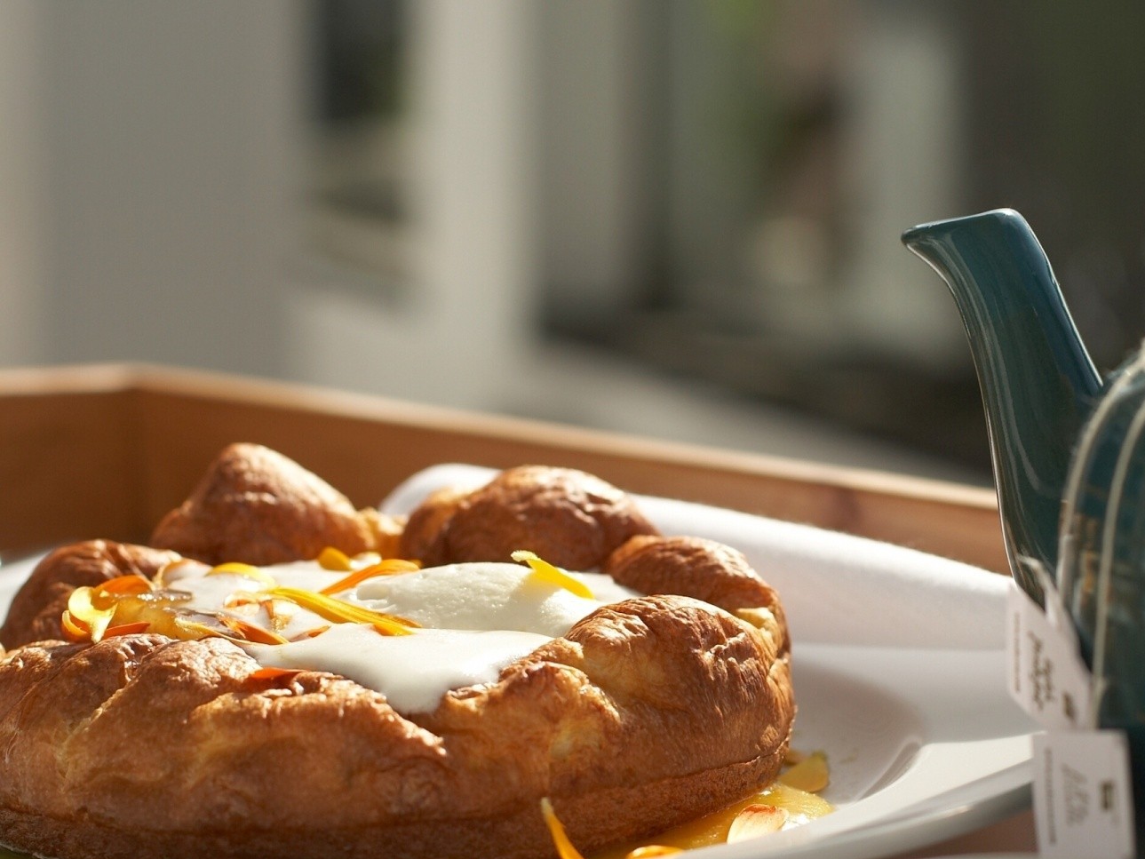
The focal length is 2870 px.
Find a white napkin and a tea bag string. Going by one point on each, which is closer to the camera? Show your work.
White napkin: pixel (814, 576), depth: about 80.1 cm
Tea bag string: pixel (1080, 465), depth: about 58.0 cm
Compare the depths: 58.0 < 80.1
Closer: tea bag string
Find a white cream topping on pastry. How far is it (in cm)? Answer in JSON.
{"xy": [428, 599], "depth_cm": 67.3}
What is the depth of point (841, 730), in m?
0.73
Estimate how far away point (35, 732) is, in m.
0.62
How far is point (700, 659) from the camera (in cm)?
65.1
